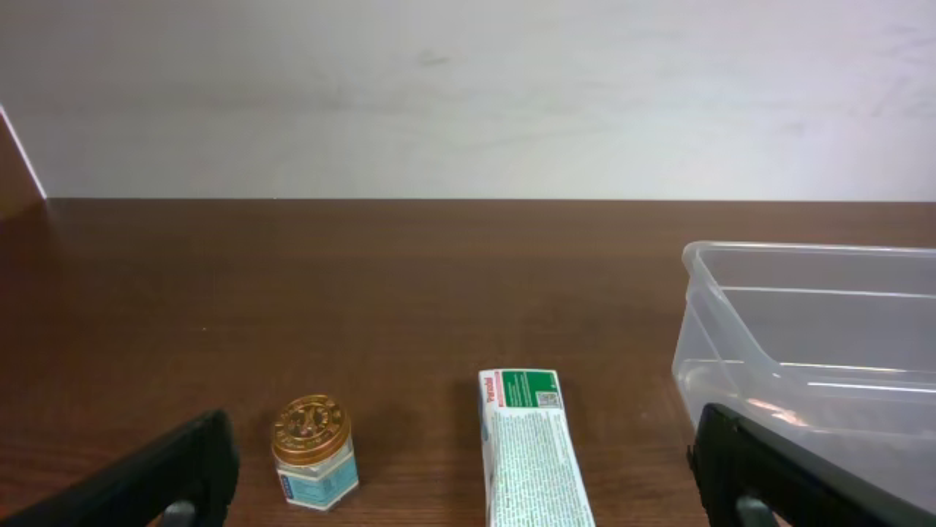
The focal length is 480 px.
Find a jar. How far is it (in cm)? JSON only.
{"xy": [313, 448], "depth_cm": 23.7}
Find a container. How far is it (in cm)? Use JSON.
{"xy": [808, 344], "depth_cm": 34.2}
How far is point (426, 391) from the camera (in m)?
0.335
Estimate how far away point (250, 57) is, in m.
0.548
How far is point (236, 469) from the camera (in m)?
0.097
